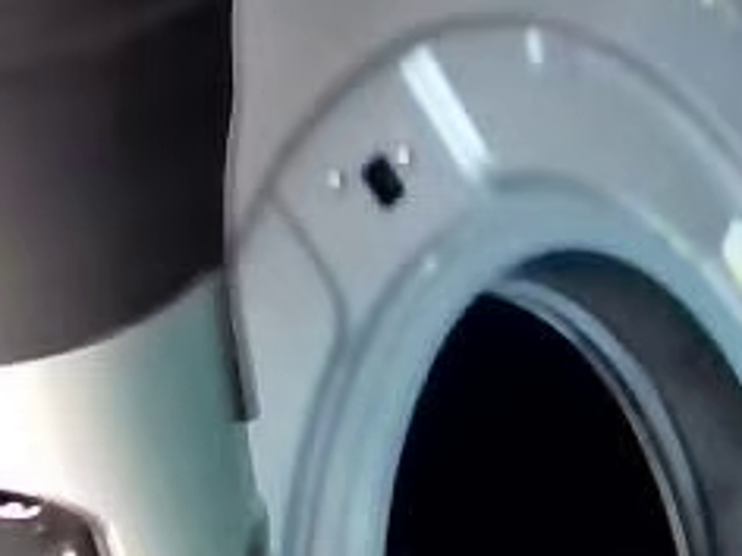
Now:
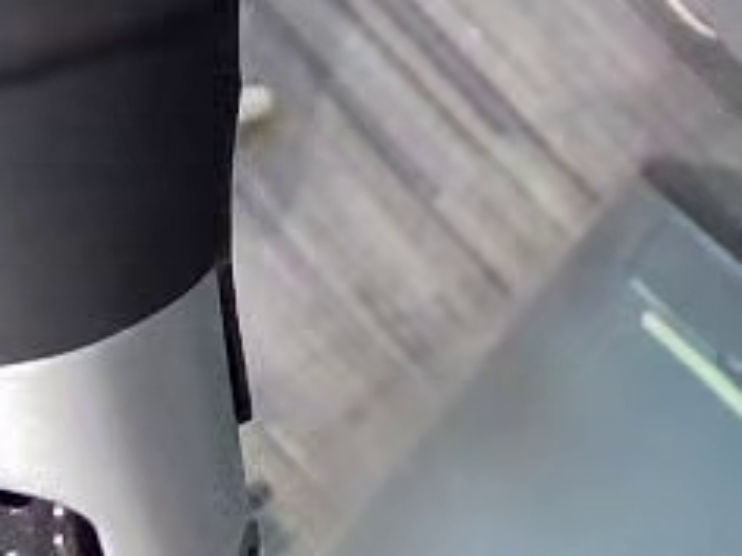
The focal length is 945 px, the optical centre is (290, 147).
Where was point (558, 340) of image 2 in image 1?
out of view
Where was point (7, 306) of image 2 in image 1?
on the gripper
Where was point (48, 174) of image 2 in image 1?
on the gripper
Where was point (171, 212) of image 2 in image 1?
on the gripper
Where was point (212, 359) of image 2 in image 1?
on the gripper
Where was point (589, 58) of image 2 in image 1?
out of view
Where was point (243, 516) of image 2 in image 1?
on the gripper
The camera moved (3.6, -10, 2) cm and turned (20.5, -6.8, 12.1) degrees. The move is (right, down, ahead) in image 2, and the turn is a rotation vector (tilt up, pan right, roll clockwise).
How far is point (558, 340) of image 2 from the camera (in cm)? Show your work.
In image 1: out of view, so can't triangulate
Depth ~ 44.1 cm
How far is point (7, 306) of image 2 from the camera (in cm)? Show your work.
In image 1: it moves with the camera, so can't triangulate
Depth ~ 6.1 cm
